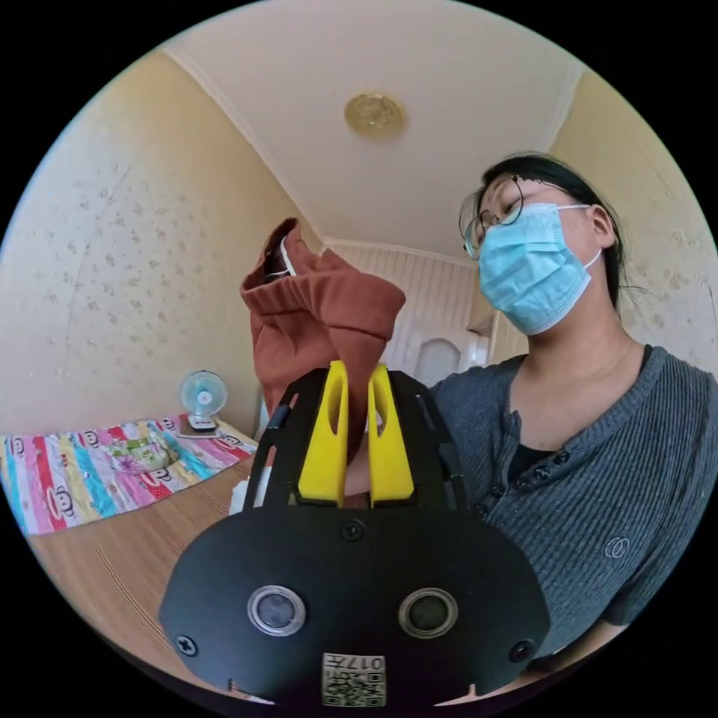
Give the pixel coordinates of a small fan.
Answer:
(202, 396)

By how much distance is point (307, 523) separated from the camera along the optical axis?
0.048m

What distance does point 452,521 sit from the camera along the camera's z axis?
0.047m

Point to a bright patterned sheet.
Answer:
(90, 471)

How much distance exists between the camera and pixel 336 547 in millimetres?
43

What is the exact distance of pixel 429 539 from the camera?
4.4cm

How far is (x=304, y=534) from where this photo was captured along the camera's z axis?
0.045 m

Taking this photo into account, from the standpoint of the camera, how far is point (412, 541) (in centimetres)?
4.4

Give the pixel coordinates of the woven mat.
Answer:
(113, 546)

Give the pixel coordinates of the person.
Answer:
(590, 419)
